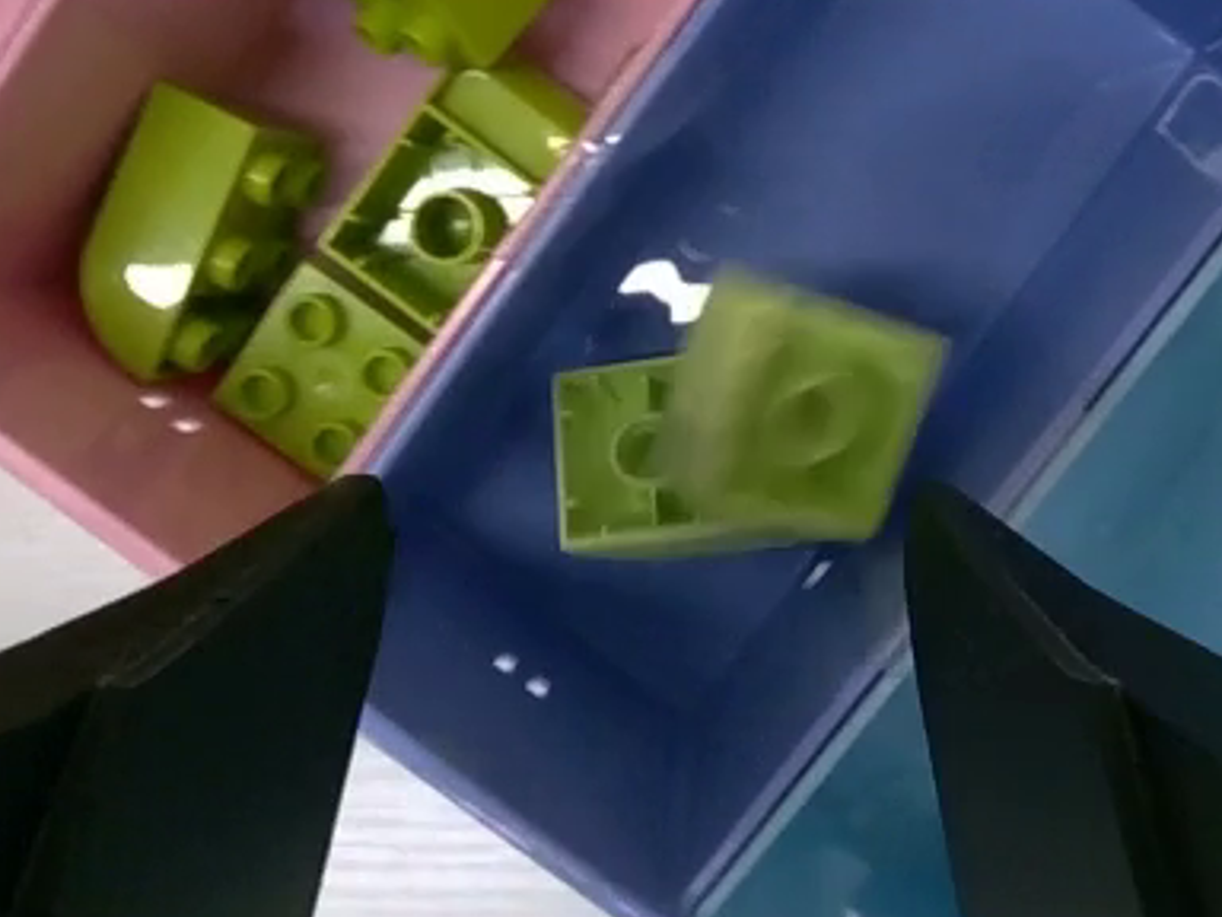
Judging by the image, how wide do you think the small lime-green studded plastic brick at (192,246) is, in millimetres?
Approximately 32 millimetres.

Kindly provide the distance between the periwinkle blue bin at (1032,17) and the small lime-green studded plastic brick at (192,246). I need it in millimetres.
Approximately 153 millimetres.

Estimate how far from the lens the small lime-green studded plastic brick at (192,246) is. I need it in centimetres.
Approximately 20.8 centimetres.

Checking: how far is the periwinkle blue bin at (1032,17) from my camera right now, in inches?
Approximately 9.0 inches.

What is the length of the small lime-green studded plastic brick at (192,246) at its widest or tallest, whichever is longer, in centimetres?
Approximately 4.7 centimetres.

